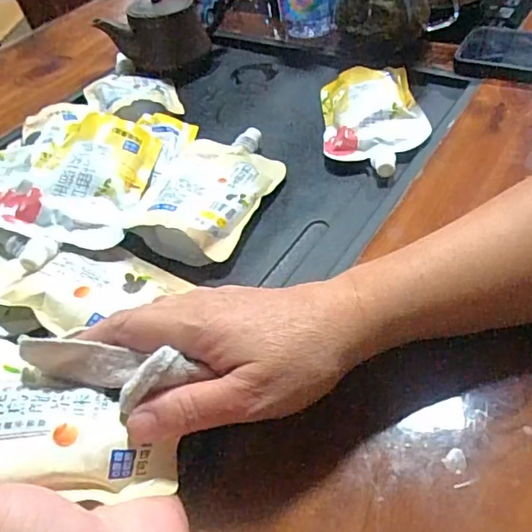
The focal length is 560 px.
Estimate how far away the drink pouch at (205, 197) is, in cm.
46.3
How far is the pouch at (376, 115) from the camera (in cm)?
51.3
